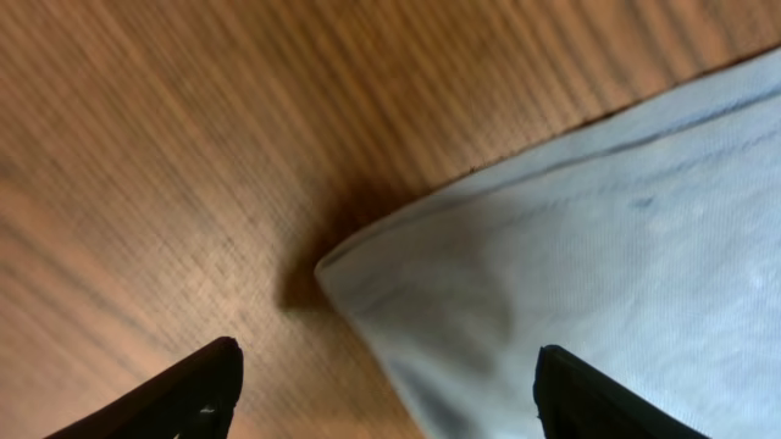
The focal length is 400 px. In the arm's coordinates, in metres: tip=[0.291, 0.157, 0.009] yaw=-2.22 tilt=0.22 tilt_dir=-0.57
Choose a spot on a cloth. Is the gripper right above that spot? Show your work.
Cloth: pixel (594, 249)
Spot straight below the gripper: (389, 325)
Gap right in the picture ≈ 0.055 m
Gap up in the picture ≈ 0.024 m
Picture right, in the arm's axes = (cos(yaw), sin(yaw)) = (cos(-2.22), sin(-2.22)) = (-0.605, -0.797)
Picture up, in the arm's axes = (-sin(yaw), cos(yaw)) = (0.797, -0.605)
Move = gap right × picture right + gap up × picture up = 0.055 × (-0.605, -0.797) + 0.024 × (0.797, -0.605) = (-0.014, -0.058) m
Target = tip + move = (0.291, 0.157) + (-0.014, -0.058) = (0.277, 0.099) m
Length of the move = √((-0.014)² + (-0.058)²) = 0.060 m
Lined up (within 0.02 m)? 0.060 ≥ 0.02, so no
